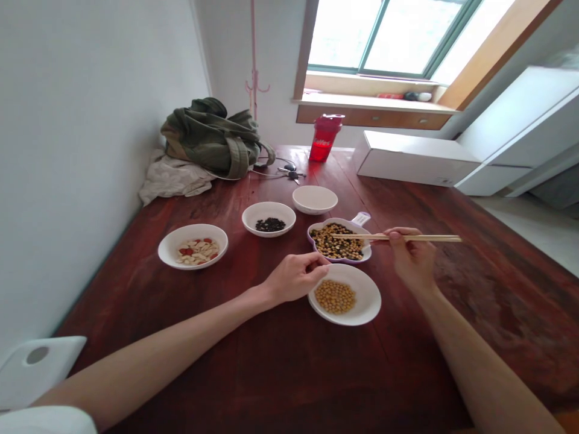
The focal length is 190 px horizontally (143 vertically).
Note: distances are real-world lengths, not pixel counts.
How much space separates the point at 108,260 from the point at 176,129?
1.510ft

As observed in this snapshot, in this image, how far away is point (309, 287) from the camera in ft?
0.987

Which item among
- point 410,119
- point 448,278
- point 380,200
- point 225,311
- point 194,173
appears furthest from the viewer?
point 410,119

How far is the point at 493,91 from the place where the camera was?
5.301 feet

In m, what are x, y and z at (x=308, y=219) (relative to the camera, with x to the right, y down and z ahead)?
(0.050, 0.008, 0.508)

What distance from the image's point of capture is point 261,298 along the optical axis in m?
0.295

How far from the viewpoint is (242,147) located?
0.543m

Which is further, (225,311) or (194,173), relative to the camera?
(194,173)

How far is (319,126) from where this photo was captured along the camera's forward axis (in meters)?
0.640

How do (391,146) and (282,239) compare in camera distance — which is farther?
(391,146)

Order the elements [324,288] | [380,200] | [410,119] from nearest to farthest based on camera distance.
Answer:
1. [324,288]
2. [380,200]
3. [410,119]

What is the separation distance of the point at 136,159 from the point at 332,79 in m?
2.268

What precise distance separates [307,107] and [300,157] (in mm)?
1238

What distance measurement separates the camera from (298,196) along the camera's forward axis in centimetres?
49.2

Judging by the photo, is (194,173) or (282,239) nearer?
(282,239)

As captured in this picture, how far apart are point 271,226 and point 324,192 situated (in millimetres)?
185

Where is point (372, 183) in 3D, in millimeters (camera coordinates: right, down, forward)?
(287, -156, 666)

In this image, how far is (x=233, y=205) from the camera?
0.517 meters

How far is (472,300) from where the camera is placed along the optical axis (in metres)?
0.390

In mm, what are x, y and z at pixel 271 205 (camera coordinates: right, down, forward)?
(-41, -37, 439)

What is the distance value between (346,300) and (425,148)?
2.279ft

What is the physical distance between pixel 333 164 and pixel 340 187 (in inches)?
7.39

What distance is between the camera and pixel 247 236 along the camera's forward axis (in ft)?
1.450
